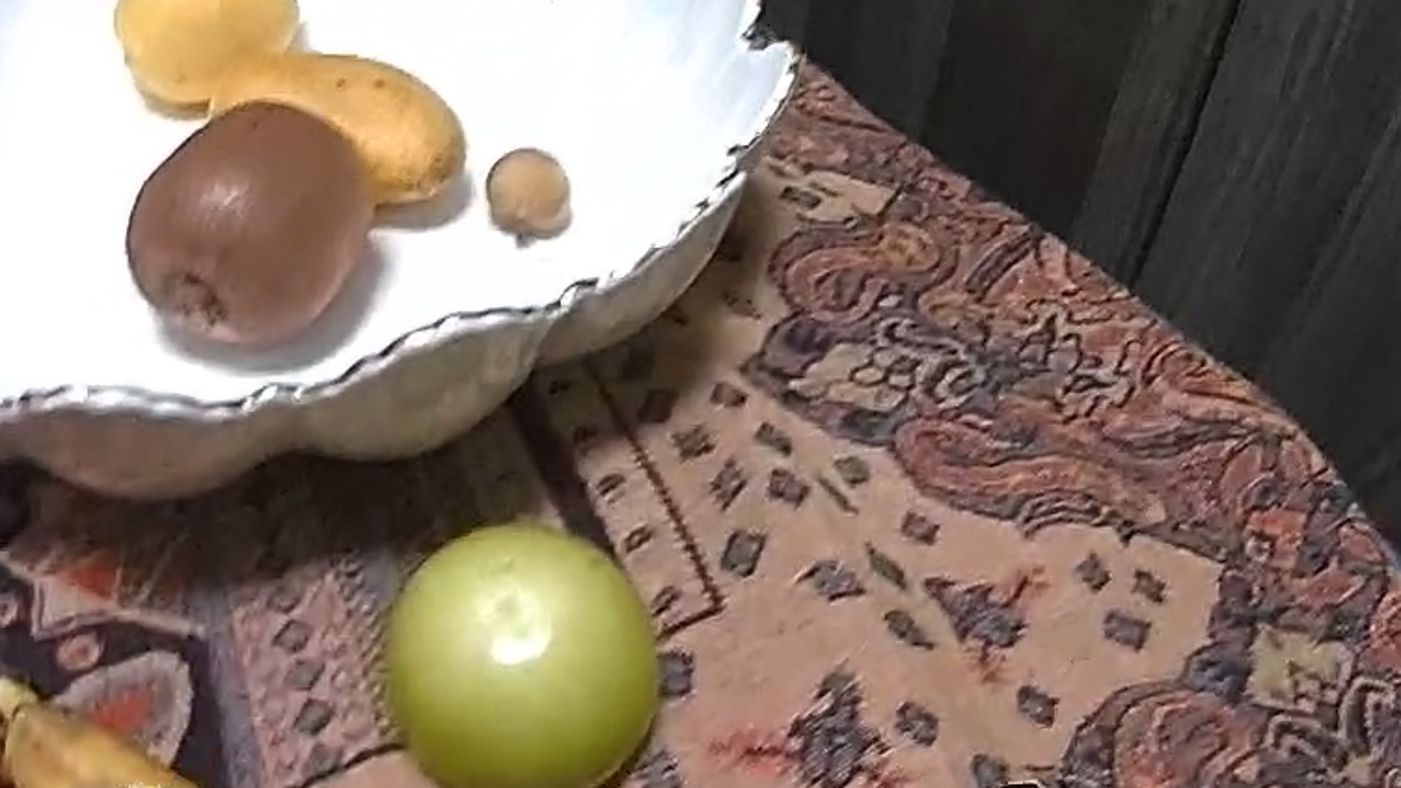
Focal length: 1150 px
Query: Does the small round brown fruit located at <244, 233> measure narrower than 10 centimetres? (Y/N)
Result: Y
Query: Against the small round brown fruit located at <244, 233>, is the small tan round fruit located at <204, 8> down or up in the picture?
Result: up
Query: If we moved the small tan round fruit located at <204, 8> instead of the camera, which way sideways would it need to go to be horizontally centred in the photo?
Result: right
